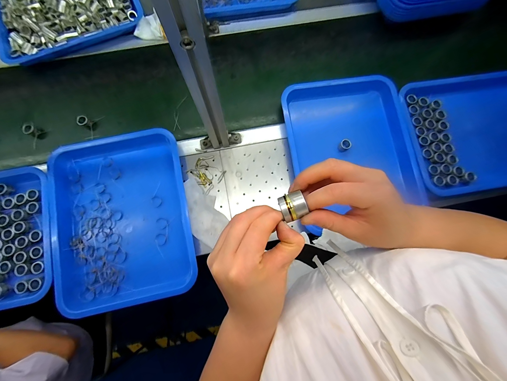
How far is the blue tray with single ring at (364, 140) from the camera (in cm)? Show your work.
Edges: (285, 89), (427, 203)
Actual span ≈ 46.7 cm
Span in pixels = √((427 - 285)² + (203 - 89)²) = 182 px
Focal length ≈ 220 px
Distance = focal length · actual span / span in pixels = 220 · 46.7 / 182 = 56.5 cm
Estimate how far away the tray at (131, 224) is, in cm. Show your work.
Edges: (102, 138), (130, 306)
Actual span ≈ 39.0 cm
Span in pixels = √((130 - 102)² + (306 - 138)²) = 170 px
Distance = focal length · actual span / span in pixels = 220 · 39.0 / 170 = 50.5 cm
